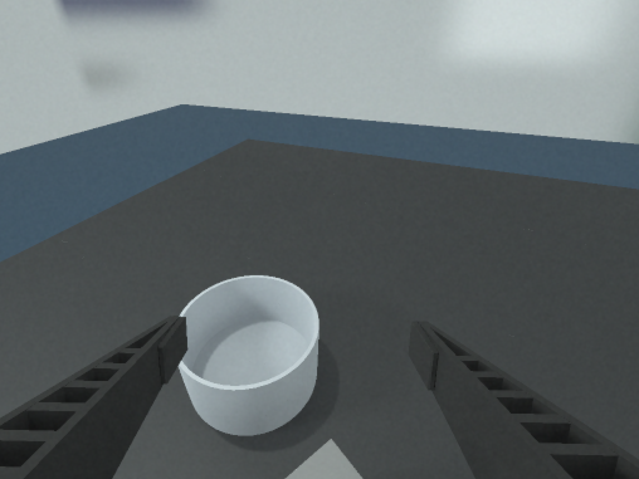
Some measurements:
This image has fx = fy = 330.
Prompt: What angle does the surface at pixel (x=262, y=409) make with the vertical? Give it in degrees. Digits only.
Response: 1

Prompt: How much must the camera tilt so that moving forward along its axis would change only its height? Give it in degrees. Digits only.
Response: 56

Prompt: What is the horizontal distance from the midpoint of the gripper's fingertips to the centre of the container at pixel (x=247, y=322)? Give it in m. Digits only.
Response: 0.141

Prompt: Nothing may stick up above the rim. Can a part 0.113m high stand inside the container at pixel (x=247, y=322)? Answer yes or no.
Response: no

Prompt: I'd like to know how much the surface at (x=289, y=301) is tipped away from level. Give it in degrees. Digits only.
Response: 89

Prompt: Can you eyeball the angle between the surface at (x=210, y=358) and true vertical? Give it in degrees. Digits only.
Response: 90

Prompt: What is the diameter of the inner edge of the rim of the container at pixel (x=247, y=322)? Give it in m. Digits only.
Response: 0.128

